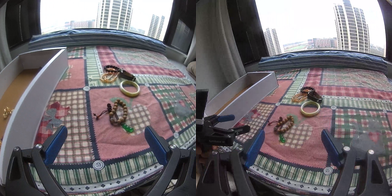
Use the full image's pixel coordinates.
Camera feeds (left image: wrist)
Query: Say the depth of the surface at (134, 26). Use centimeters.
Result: The surface at (134, 26) sits about 63.2 centimeters away.
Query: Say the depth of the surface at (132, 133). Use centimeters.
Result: The surface at (132, 133) sits about 21.6 centimeters away.
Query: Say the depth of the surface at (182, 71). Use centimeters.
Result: The surface at (182, 71) sits about 57.0 centimeters away.
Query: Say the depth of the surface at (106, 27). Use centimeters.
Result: The surface at (106, 27) sits about 63.8 centimeters away.
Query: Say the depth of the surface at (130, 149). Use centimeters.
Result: The surface at (130, 149) sits about 18.5 centimeters away.
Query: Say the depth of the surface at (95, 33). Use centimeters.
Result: The surface at (95, 33) sits about 54.4 centimeters away.
